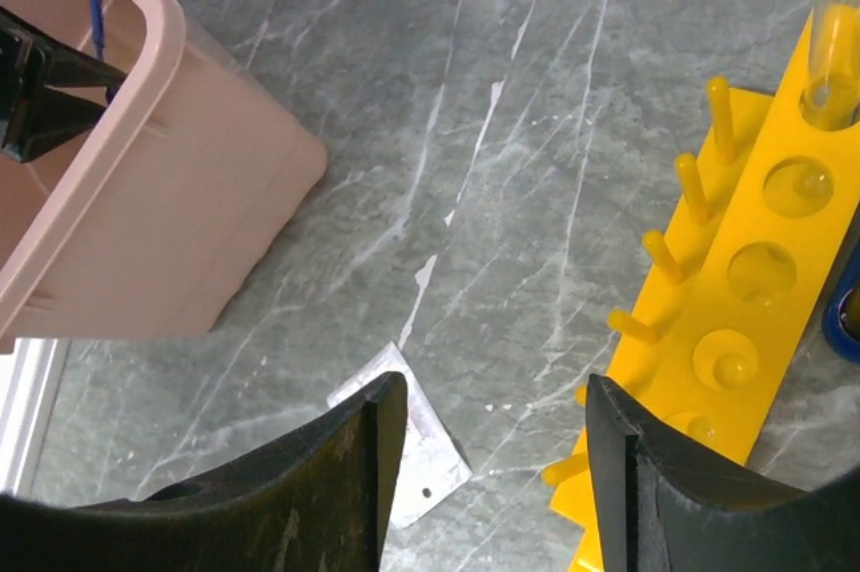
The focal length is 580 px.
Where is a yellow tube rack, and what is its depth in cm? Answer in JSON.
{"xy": [768, 266], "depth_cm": 20.1}
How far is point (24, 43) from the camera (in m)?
0.306
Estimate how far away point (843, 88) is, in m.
0.188
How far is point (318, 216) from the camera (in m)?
0.395
